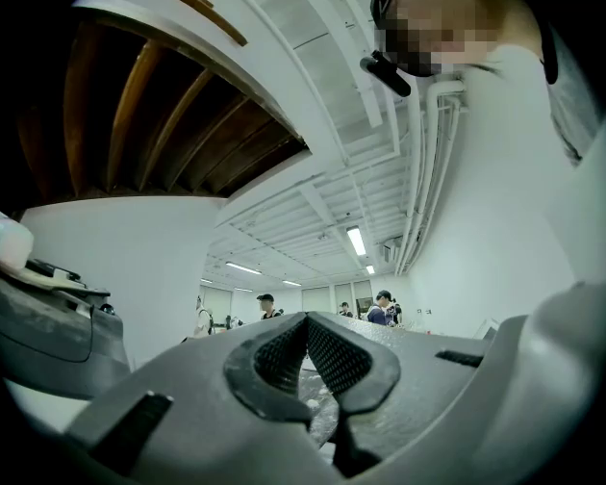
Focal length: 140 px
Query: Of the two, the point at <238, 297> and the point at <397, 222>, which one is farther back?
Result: the point at <238, 297>
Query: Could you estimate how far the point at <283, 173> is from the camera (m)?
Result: about 1.36 m
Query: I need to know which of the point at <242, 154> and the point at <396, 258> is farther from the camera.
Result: the point at <396, 258>
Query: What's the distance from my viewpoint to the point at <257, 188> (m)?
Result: about 1.52 m
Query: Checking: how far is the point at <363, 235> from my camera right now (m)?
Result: about 2.83 m
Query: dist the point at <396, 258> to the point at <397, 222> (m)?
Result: about 1.67 m
